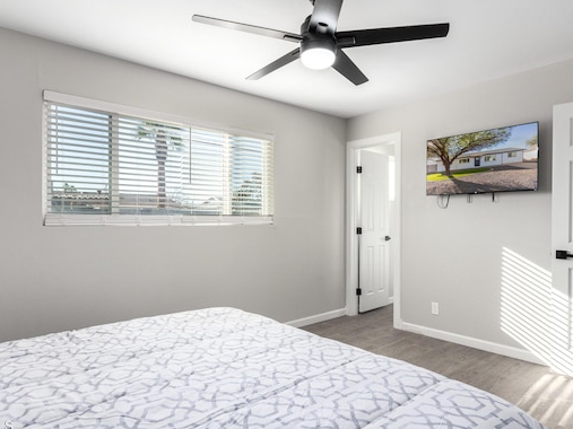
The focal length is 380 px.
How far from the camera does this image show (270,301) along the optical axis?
3.94 m

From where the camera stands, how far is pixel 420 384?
1.33m

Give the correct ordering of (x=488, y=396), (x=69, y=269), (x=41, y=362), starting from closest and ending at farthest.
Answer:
(x=488, y=396)
(x=41, y=362)
(x=69, y=269)

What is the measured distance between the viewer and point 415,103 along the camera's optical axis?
3.97 meters

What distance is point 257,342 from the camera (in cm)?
179

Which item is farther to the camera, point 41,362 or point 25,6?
point 25,6

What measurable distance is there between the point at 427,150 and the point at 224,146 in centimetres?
202

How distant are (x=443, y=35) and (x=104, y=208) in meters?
2.58

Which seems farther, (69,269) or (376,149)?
(376,149)

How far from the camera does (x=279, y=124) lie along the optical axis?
405cm

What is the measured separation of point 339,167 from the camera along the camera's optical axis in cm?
465

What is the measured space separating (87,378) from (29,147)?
1881 mm

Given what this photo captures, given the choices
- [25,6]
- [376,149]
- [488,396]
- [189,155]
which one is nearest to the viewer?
[488,396]

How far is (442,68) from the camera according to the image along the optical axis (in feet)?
10.2

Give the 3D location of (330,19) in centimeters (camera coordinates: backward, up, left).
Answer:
(-175, 91, -21)

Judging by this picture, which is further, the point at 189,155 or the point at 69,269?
the point at 189,155

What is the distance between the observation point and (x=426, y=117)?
12.7 feet

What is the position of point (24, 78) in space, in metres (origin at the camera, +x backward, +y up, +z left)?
(-2.57, 0.92, 1.76)

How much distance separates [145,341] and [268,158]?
2504 millimetres

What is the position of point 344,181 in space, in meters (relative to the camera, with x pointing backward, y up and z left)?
(-4.71, 0.42, -0.72)

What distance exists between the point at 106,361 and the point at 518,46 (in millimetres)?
3239

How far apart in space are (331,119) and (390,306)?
8.69 feet

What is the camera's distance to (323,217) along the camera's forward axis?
4462 millimetres
